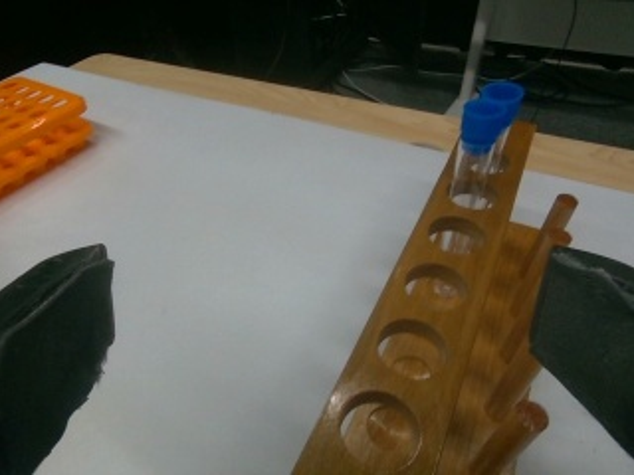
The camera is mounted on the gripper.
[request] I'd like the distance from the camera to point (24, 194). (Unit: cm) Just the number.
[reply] 35.6
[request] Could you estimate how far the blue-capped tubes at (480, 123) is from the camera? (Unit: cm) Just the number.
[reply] 17.9
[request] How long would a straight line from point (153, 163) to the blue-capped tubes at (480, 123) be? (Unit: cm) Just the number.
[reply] 29.8
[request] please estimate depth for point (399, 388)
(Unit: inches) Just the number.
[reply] 5.3
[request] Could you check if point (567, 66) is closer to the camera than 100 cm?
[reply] No
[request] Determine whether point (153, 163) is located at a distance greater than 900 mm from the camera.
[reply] No
